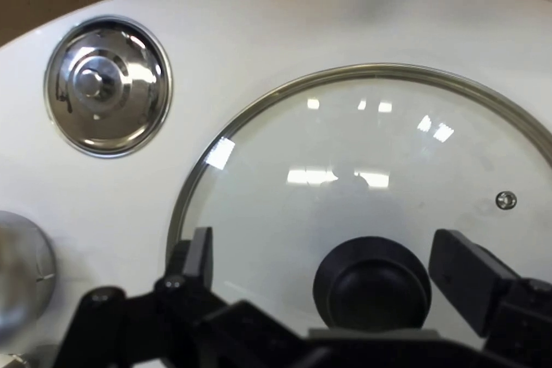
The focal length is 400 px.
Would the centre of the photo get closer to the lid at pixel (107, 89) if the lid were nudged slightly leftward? no
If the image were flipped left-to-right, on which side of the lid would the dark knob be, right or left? left
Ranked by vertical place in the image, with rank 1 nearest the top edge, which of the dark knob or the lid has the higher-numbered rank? the dark knob
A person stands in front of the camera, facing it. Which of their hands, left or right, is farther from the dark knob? right
